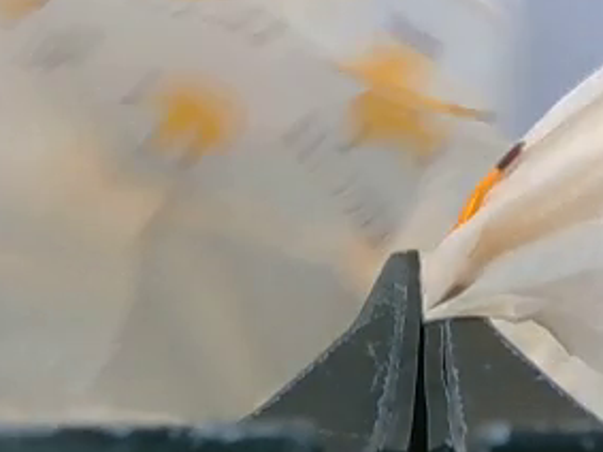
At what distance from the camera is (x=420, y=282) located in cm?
12.7

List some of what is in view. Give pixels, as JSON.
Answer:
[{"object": "bag", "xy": [145, 135]}]

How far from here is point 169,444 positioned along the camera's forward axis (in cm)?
3.6

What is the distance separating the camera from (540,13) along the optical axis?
57.4cm

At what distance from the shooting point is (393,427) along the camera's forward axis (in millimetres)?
79

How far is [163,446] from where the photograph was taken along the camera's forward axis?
3.6cm

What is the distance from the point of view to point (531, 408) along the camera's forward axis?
8.0 centimetres
